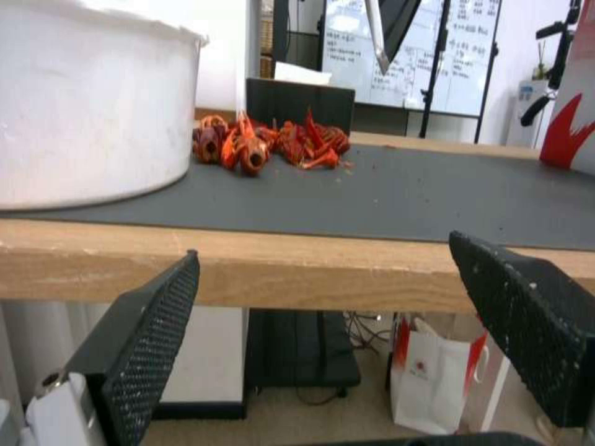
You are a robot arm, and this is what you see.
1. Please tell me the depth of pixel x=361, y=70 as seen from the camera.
248.3 cm.
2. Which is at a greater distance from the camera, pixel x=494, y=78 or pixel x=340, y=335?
Pixel x=494, y=78.
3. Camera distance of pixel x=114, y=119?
17.7 cm.
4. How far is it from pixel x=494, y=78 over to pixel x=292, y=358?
277.5 cm.
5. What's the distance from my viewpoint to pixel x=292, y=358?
118.2 cm.
